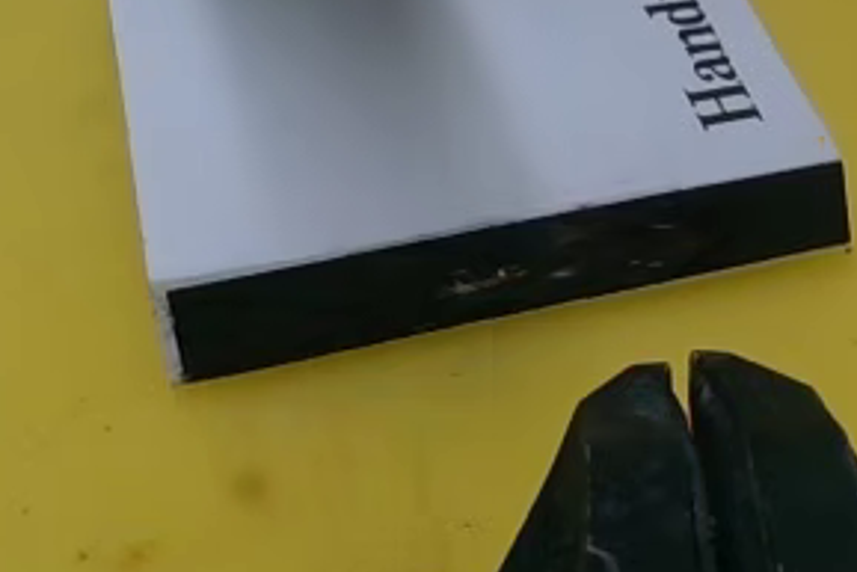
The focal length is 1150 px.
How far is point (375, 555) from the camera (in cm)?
12.1
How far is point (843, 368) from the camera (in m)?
0.141
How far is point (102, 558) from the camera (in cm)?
11.7
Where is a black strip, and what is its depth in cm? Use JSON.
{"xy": [262, 321], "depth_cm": 12.9}
